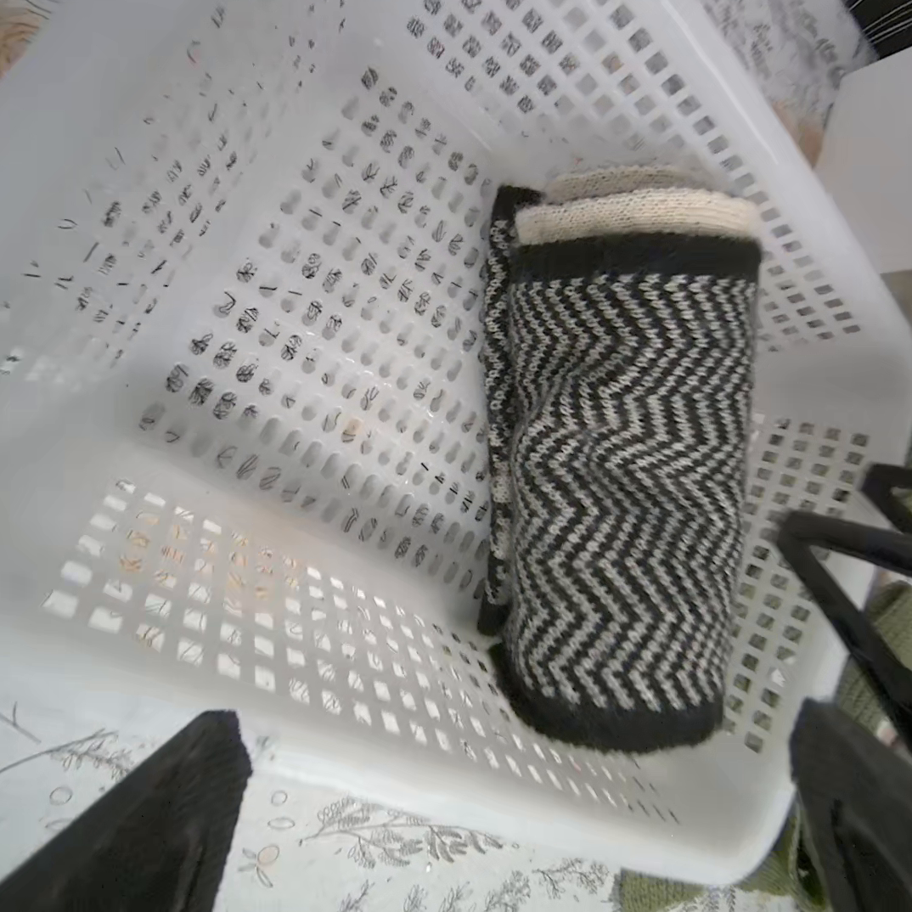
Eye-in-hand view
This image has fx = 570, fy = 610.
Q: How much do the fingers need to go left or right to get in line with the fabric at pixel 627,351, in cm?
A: I need to move sideways to line up with the fabric at pixel 627,351, and the move is 4.8 cm right.
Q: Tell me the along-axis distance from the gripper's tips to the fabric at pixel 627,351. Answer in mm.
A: The remaining forward travel before the fingers are even with the fabric at pixel 627,351 is 153 mm.
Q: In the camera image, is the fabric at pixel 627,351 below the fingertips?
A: No.
